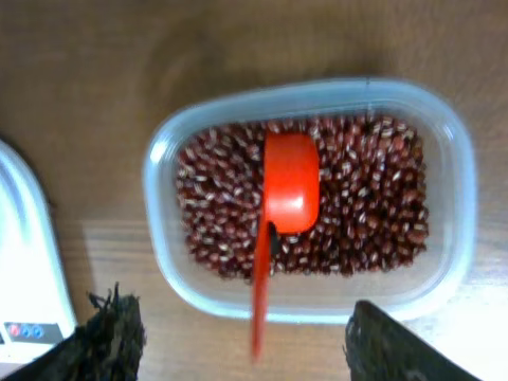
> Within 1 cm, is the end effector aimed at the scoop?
No.
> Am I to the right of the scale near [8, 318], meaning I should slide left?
Yes.
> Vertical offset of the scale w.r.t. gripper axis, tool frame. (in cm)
Should be 16.7 cm down.
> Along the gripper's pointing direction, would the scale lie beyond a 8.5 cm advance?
Yes.
